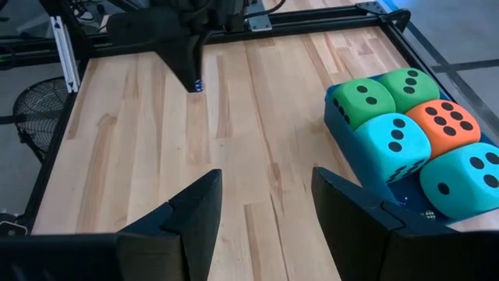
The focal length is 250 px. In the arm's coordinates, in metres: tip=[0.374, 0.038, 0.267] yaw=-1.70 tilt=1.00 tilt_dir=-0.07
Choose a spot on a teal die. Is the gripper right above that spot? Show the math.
Teal die: at (460, 176)
Where the gripper would land: (274, 277)
Offset right in the picture ≈ 0.243 m
Offset up in the picture ≈ 0.103 m
Picture right, in the arm's axes = (cos(yaw), sin(yaw)) = (cos(-1.70), sin(-1.70)) = (-0.129, -0.992)
Picture up, in the arm's axes = (-sin(yaw), cos(yaw)) = (0.992, -0.129)
Move = offset right · picture right + offset up · picture up = 0.243 · (-0.129, -0.992) + 0.103 · (0.992, -0.129) = (0.071, -0.254) m
Goal = tip + move = (0.374, 0.038) + (0.071, -0.254) = (0.445, -0.216) m
Length of the move = √(0.071² + (-0.254)²) = 0.264 m
Lined up (within 0.02 m)? 0.264 ≥ 0.02, so no
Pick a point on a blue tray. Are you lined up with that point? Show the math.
Blue tray: at (402, 192)
Where the gripper would land: (274, 277)
Offset right in the picture ≈ 0.201 m
Offset up in the picture ≈ 0.113 m
Picture right, in the arm's axes = (cos(yaw), sin(yaw)) = (cos(-1.70), sin(-1.70)) = (-0.129, -0.992)
Picture up, in the arm's axes = (-sin(yaw), cos(yaw)) = (0.992, -0.129)
Move = offset right · picture right + offset up · picture up = 0.201 · (-0.129, -0.992) + 0.113 · (0.992, -0.129) = (0.086, -0.214) m
Goal = tip + move = (0.374, 0.038) + (0.086, -0.214) = (0.460, -0.176) m
Length of the move = √(0.086² + (-0.214)²) = 0.231 m
Lined up (within 0.02 m)? 0.231 ≥ 0.02, so no
